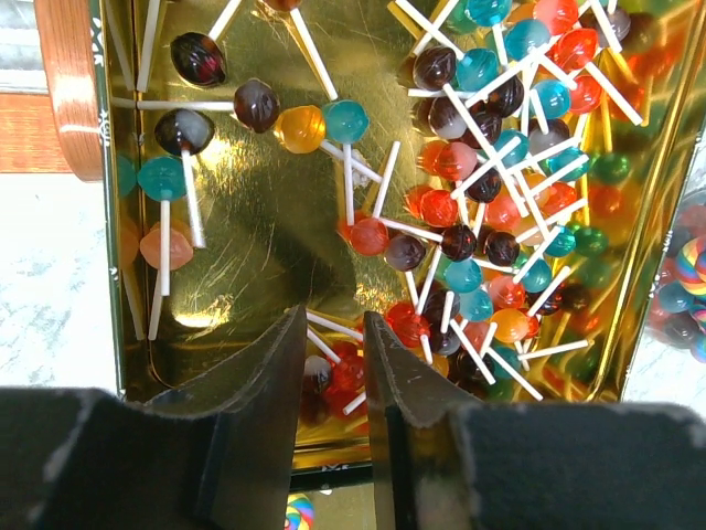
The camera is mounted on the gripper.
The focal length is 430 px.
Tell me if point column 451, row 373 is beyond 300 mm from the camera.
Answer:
No
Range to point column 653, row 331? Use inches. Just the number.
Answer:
9.0
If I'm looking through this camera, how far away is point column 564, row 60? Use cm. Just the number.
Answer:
15.4
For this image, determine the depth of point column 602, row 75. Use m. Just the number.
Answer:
0.158
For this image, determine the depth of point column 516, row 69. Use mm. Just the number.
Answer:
148
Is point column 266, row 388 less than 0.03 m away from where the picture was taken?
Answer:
No
